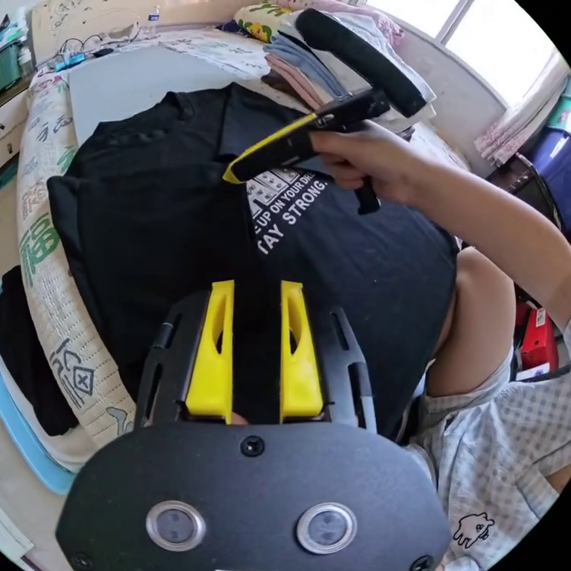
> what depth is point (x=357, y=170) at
18.6 cm
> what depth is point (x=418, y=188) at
16.9 cm
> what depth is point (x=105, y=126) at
22.3 cm
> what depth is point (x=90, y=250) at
17.0 cm
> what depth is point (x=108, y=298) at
16.4 cm
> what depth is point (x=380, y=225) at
32.8 cm
